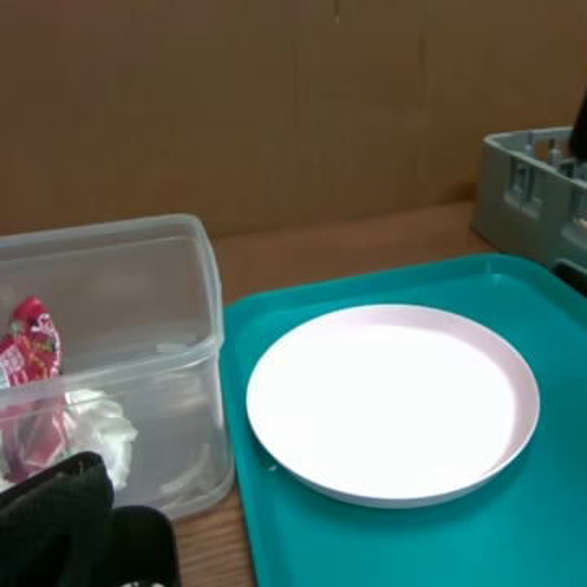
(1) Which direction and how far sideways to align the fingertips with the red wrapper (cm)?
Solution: Left 21.9 cm.
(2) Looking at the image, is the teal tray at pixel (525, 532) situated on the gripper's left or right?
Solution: Right.
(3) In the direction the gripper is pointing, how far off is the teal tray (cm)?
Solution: 12.2 cm.
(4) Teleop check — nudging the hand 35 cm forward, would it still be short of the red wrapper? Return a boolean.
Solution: False
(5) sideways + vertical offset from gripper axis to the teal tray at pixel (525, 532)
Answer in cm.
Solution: Right 8.3 cm, down 16.0 cm.
